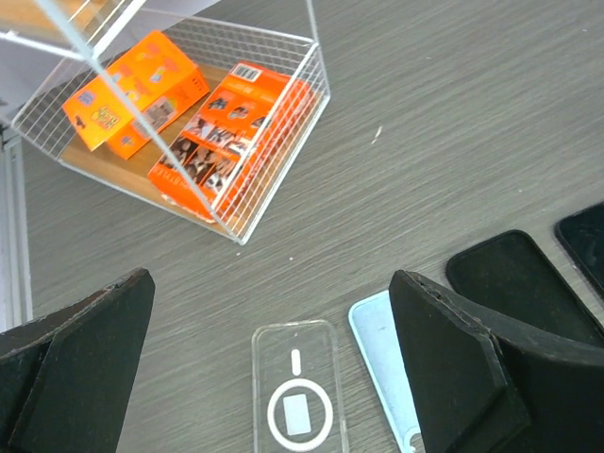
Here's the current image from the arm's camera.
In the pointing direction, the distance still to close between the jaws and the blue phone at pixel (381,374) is 4.1cm.
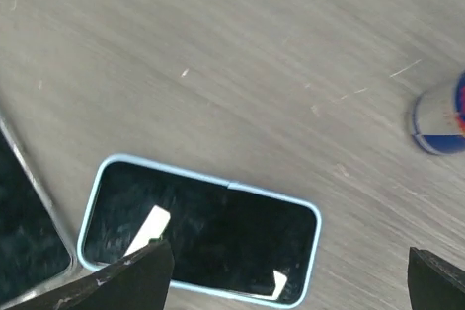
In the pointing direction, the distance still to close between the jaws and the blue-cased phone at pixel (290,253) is 8.2cm.
